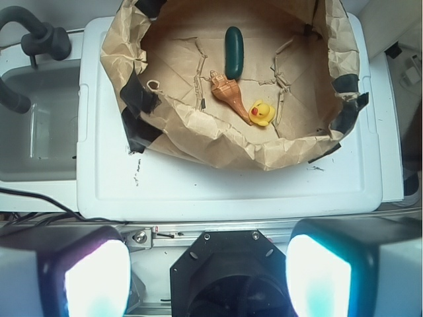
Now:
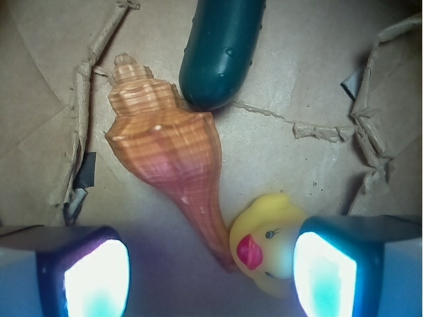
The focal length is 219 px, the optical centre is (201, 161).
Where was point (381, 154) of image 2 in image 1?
[286, 84]
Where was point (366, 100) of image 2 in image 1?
[278, 70]
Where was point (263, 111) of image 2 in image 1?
[249, 79]
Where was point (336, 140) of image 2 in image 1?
[272, 83]
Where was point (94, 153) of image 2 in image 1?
[204, 98]
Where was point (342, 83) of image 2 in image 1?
[270, 67]
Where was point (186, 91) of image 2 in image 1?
[227, 76]
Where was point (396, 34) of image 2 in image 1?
[282, 49]
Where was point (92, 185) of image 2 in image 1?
[205, 107]
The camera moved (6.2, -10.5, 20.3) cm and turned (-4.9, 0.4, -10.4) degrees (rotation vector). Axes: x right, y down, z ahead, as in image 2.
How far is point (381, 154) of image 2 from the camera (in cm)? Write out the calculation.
Same point in image 1: (286, 84)
Lens distortion: too large to triangulate
Depth by eye ~ 8.3 cm
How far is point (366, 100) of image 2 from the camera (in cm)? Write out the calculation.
Same point in image 1: (278, 70)
Lens distortion: too large to triangulate
Depth by eye ~ 8.2 cm
